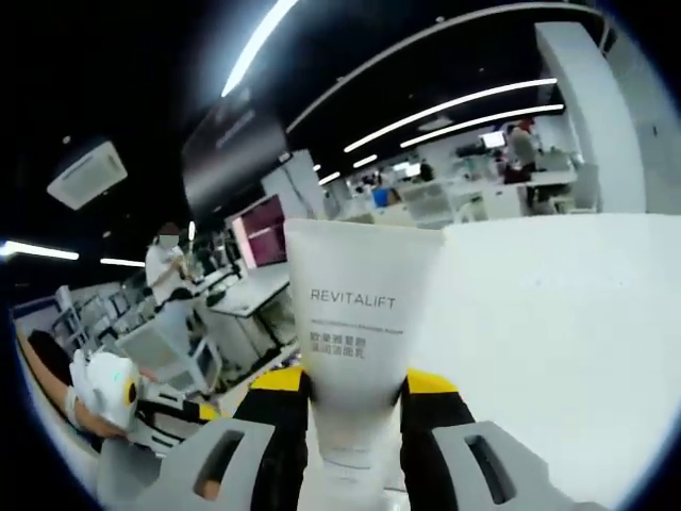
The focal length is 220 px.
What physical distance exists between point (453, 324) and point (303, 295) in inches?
15.61

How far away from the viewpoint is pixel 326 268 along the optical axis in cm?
7.2

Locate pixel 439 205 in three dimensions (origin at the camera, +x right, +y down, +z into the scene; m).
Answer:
(0.737, -0.526, 1.807)

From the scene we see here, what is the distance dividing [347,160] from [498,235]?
4654 millimetres

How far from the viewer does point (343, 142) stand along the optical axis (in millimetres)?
4420

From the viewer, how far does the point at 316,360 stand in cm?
8.3

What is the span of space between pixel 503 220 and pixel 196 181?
1297 millimetres

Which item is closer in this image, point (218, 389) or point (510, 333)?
point (510, 333)

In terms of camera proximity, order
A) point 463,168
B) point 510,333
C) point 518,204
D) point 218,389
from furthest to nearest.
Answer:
point 463,168 > point 518,204 > point 218,389 > point 510,333

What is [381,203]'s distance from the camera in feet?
9.58

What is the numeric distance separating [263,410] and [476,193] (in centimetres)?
244.2

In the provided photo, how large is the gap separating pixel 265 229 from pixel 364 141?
4457 millimetres

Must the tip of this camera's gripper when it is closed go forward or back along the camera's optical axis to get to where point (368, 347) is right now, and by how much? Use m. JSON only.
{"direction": "back", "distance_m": 0.049}

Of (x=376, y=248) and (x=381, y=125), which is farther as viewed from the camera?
(x=381, y=125)

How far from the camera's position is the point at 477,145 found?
3.56 m

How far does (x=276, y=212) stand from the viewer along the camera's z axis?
643 millimetres

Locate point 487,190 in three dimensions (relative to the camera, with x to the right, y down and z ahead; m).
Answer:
(1.342, -0.774, 1.898)

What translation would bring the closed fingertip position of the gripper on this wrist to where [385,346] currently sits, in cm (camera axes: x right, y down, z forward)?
(0.0, -2.6, -4.9)

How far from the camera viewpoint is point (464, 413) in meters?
0.06

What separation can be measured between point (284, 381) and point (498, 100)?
17.044ft

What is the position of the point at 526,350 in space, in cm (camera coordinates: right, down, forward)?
(26.5, 13.0, 25.7)

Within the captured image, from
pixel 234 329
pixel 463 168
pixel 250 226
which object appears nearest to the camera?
pixel 250 226

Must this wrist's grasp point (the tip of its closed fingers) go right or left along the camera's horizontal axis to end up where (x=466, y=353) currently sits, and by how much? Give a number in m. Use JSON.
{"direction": "right", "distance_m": 0.170}

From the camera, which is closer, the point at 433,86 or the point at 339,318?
the point at 339,318

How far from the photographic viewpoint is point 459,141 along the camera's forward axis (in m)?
3.67

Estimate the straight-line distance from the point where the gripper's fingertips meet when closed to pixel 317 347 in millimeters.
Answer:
59

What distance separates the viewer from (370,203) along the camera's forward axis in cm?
303.0
